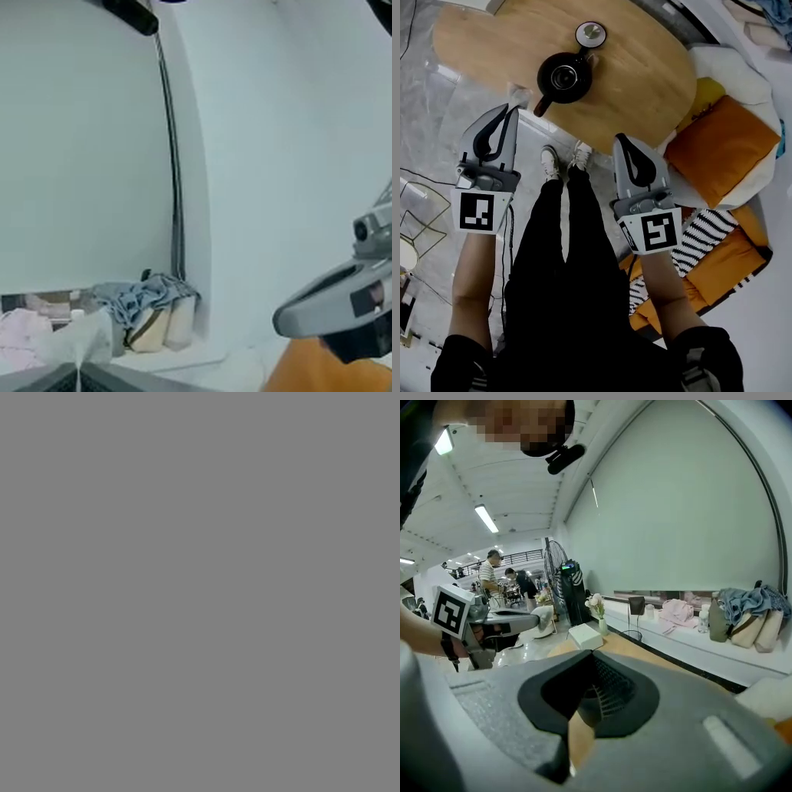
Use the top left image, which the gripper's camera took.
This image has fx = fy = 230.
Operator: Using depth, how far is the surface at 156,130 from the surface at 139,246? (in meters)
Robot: 0.625 m
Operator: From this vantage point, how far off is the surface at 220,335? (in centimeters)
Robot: 99.8 cm
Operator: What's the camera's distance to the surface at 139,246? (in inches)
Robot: 45.1 in
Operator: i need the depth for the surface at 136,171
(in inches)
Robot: 47.0 in
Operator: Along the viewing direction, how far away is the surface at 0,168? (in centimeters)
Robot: 84.1 cm
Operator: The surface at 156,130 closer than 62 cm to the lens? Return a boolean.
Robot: False
